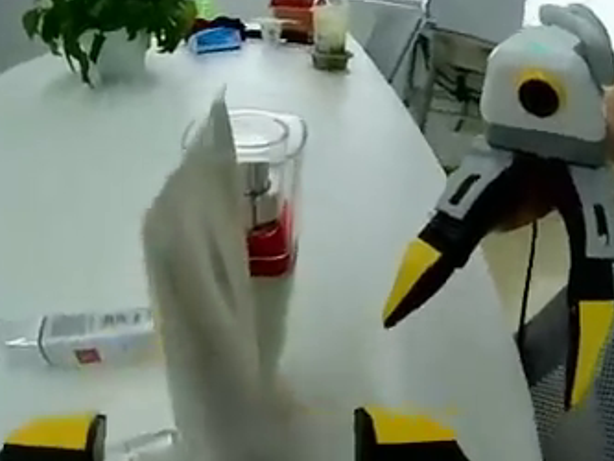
### Looking at this photo, what's the depth of point <506, 412>? [millimeters]
226

### Out of point <318, 6> and point <117, 430>, which one is the farther away?
point <318, 6>

### Is point <113, 30> more in the foreground than point <543, 334>?
Nope

### Distance of point <251, 198> from camera < 200 mm?
Yep

